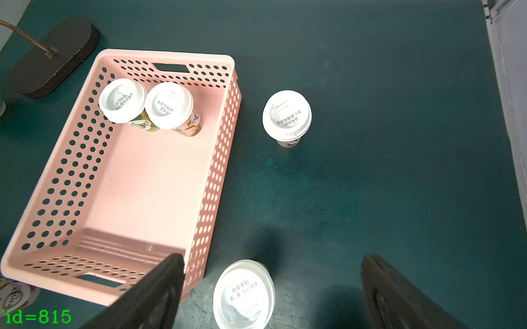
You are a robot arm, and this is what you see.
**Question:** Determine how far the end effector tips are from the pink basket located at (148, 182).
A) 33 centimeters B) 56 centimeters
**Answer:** A

